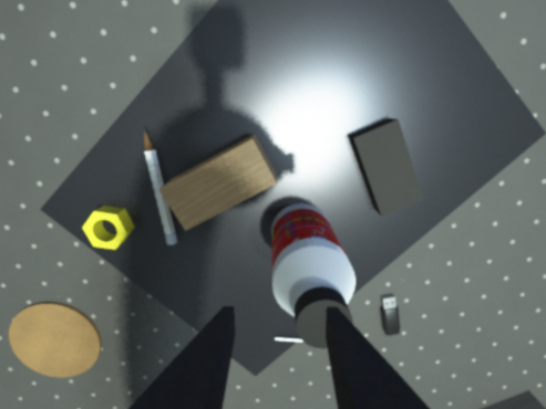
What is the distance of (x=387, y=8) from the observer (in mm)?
244

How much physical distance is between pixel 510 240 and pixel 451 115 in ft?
0.445

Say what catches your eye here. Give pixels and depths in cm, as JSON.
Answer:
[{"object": "USB stick", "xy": [390, 315], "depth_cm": 31.5}, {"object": "block", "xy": [219, 182], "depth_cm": 24.2}, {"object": "coaster", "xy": [55, 339], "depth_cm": 32.3}, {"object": "nut", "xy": [102, 233], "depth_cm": 28.7}, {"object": "bottle", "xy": [309, 270], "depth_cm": 19.0}, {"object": "pencil", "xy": [157, 184], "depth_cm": 27.3}]

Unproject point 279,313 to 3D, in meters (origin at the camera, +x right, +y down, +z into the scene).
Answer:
(0.007, 0.108, 0.322)

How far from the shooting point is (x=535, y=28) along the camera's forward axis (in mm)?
249

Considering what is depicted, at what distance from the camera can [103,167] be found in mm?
277

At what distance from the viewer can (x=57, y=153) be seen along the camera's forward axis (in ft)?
0.896

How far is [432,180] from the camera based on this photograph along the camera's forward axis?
28.4cm

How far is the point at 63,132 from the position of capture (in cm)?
26.8

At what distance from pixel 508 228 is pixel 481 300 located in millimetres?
77

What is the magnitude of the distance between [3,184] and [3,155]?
0.084 feet

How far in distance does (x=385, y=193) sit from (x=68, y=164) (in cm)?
26.9

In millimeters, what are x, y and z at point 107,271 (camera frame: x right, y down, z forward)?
(-155, 63, 306)

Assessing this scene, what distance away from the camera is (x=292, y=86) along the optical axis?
260 mm

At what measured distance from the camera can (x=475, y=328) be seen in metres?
0.331
